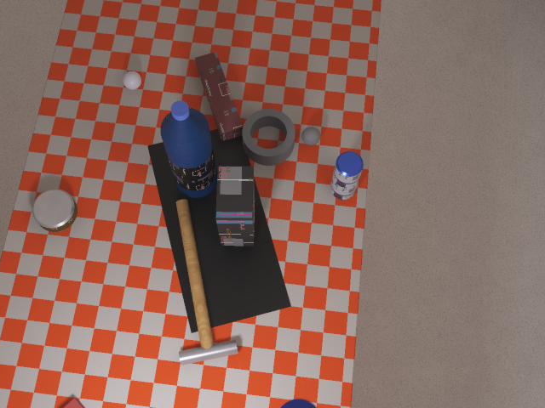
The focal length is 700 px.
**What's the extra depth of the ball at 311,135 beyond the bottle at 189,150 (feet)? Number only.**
0.8

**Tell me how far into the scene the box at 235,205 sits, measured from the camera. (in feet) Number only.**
4.2

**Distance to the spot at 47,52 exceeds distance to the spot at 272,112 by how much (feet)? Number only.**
2.9

